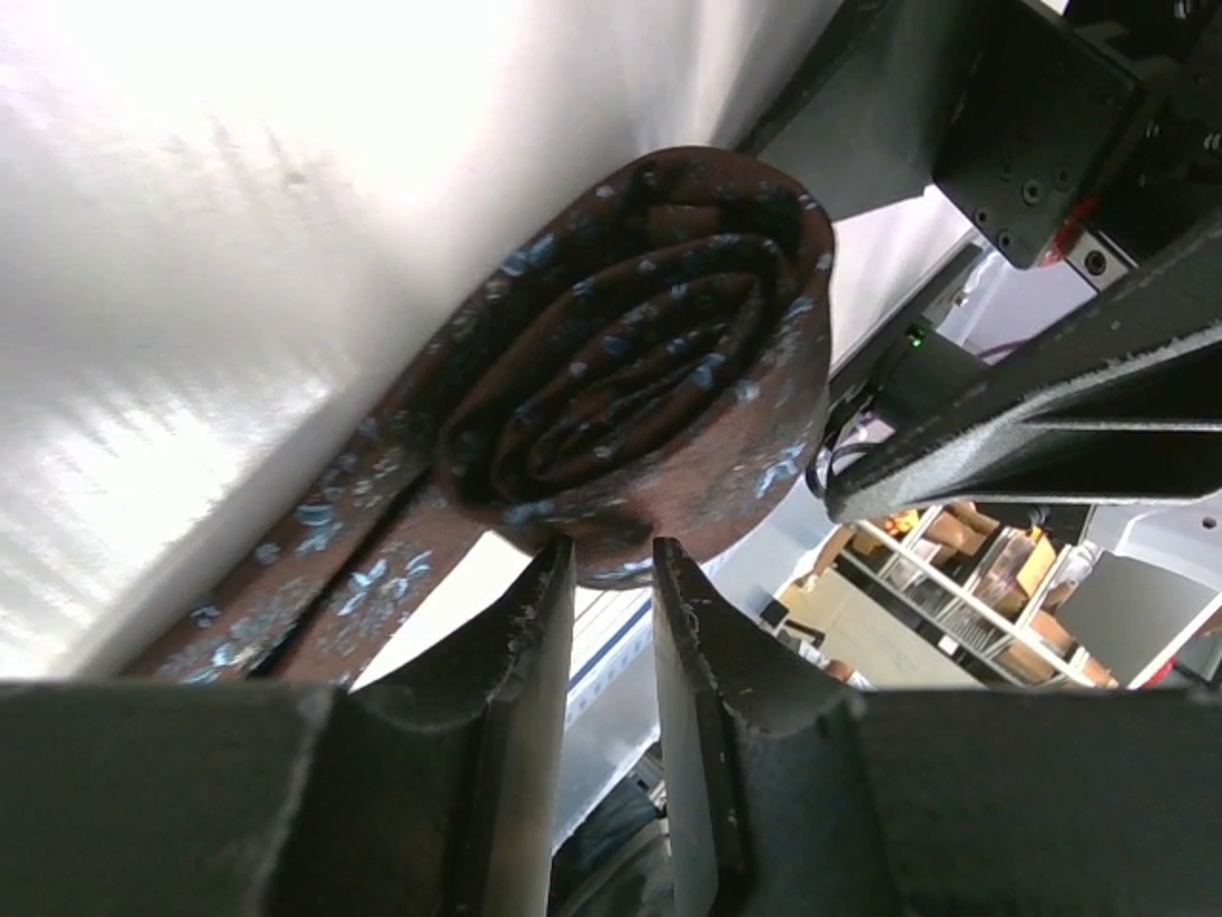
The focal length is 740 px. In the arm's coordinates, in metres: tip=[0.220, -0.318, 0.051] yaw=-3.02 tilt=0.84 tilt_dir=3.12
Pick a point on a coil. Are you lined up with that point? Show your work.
Coil: pixel (650, 363)
Going straight down, the gripper lands at: (602, 556)
Error right in the picture ~ 0.024 m
Error up in the picture ~ 0.030 m
Picture right, in the arm's axes = (cos(yaw), sin(yaw)) = (cos(-3.02), sin(-3.02)) = (-0.993, -0.121)
Picture up, in the arm's axes = (-sin(yaw), cos(yaw)) = (0.121, -0.993)
Move = error right * picture right + error up * picture up = 0.024 * (-0.993, -0.121) + 0.030 * (0.121, -0.993) = (-0.020, -0.033) m
Goal = tip + move = (0.220, -0.318) + (-0.020, -0.033) = (0.200, -0.351) m
Length of the move = sqrt((-0.020)**2 + (-0.033)**2) = 0.039 m
Lined up (within 0.02 m)? 0.039 >= 0.02, so no
